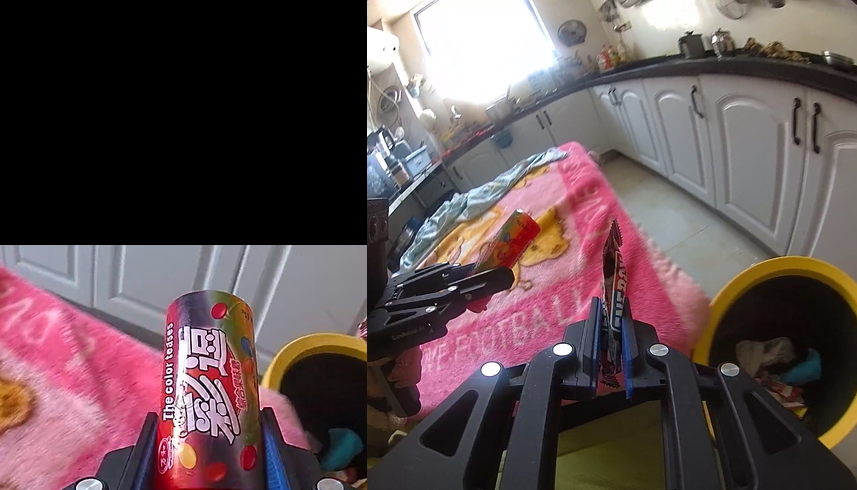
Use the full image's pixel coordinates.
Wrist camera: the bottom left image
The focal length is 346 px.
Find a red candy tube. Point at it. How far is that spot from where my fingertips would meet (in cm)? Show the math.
Where the fingertips would meet: pixel (204, 431), depth ≈ 13.1 cm
Red candy tube: pixel (209, 411), depth ≈ 10.1 cm
Forward = object depth - fingertip depth = 10.1 - 13.1 = -3.0 cm
Right of the fingertips ≈ 0.1 cm
Down from the fingertips ≈ -1.4 cm
Total distance = sqrt(forward^2 + right^2 + down^2) = sqrt((-3.0)^2 + 0.1^2 + (-1.4)^2) = 3.3 cm
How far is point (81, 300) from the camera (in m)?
1.044
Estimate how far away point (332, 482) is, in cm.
7.8
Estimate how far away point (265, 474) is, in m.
0.099
